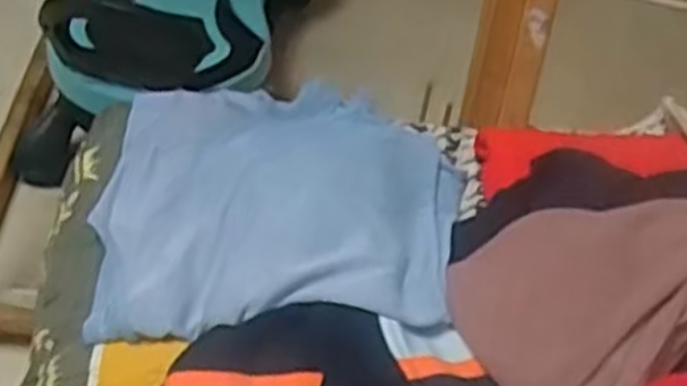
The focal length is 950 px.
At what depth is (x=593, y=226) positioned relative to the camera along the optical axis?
0.648 m

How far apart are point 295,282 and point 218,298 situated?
0.055 metres

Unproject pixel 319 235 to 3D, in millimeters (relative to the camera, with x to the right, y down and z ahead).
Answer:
(-17, 30, 661)

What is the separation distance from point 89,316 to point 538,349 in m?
0.311

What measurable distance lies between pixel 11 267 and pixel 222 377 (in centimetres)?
74.7

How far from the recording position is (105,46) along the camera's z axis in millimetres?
1209

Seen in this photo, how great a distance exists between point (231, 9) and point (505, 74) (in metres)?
0.539

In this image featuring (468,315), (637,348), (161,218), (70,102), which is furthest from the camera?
(70,102)

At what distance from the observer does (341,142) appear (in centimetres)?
75.0

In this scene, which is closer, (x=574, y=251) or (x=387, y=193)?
(x=574, y=251)

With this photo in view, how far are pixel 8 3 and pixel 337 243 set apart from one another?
3.788 ft

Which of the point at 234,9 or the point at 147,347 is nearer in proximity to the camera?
the point at 147,347

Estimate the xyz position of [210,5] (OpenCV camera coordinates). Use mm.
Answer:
(-190, -267, 1341)

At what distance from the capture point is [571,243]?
63.8 cm

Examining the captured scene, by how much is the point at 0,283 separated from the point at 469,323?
801mm

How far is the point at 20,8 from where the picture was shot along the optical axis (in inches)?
63.49

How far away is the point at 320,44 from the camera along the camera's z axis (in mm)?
2008

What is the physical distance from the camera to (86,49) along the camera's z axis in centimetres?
120.2

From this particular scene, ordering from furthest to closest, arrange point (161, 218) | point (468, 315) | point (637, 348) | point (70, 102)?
point (70, 102)
point (161, 218)
point (468, 315)
point (637, 348)

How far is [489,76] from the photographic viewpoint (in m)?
0.935

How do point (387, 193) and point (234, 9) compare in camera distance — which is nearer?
point (387, 193)

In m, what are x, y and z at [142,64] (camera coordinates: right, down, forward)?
(-0.258, -0.165, 1.193)

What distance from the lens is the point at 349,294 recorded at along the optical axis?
635 mm
